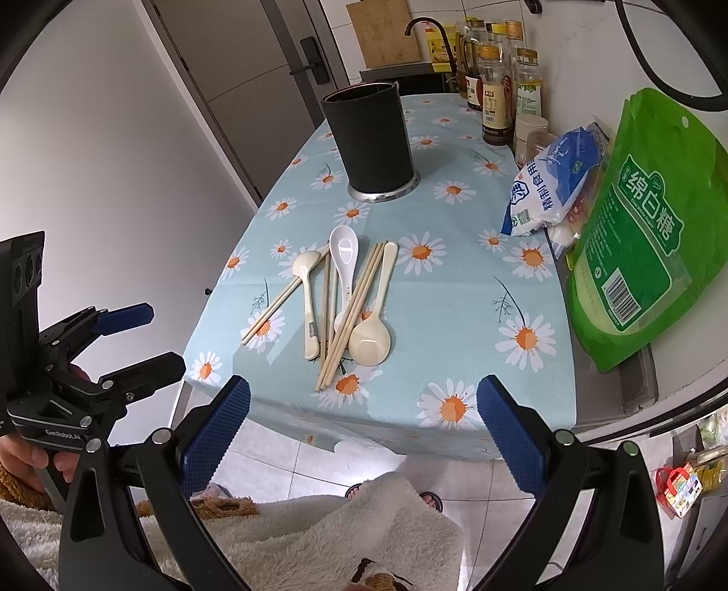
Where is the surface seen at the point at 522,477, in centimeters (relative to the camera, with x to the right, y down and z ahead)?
(4.9, 5.4, 6.2)

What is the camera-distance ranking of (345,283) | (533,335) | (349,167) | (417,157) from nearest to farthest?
(533,335)
(345,283)
(349,167)
(417,157)

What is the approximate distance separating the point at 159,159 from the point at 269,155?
699 mm

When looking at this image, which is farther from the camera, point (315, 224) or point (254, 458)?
point (254, 458)

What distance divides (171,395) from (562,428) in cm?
170.2

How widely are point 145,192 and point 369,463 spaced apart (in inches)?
66.08

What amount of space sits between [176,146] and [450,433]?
1.806 m

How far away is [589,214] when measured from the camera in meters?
0.207

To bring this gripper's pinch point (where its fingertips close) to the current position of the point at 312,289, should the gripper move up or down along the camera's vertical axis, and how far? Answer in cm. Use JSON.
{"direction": "up", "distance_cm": 5.1}

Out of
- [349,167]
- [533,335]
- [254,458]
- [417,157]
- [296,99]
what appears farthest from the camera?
[296,99]

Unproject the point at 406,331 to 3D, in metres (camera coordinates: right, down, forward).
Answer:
(0.045, 0.029, 0.273)

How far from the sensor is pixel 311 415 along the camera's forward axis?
25.7 centimetres

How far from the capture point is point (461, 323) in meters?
0.261

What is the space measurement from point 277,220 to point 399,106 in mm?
268

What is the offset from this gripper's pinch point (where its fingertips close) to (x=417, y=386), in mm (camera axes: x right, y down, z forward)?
(49, 40, 110)

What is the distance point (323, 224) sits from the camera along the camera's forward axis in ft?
1.321

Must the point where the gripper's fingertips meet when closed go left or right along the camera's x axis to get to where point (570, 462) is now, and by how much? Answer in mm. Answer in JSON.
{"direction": "right", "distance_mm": 55}

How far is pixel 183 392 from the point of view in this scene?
1.333m

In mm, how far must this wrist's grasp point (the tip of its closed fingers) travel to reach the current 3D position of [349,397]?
132

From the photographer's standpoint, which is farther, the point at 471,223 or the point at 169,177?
the point at 169,177

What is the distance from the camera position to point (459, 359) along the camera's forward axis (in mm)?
242

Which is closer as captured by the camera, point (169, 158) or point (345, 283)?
point (345, 283)

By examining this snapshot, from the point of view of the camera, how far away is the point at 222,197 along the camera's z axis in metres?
1.600

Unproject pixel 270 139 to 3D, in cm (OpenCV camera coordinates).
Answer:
(-54.3, -97.1, 140.7)

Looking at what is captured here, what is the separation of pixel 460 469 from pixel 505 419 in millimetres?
1040

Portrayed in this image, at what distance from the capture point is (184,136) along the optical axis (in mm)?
1199

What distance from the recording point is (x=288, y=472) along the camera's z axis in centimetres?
102.4
